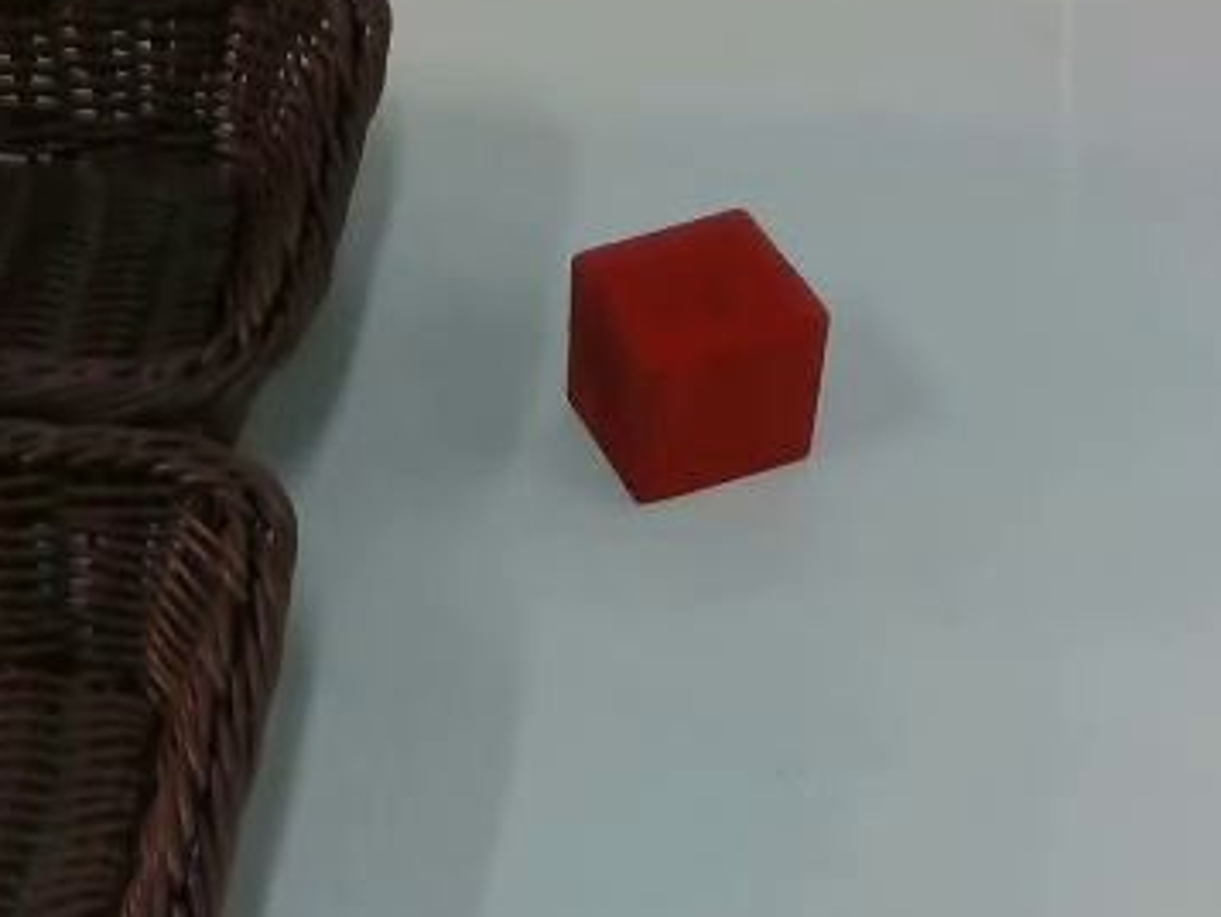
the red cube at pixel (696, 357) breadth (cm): 7.2
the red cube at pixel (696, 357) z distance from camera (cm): 50.9
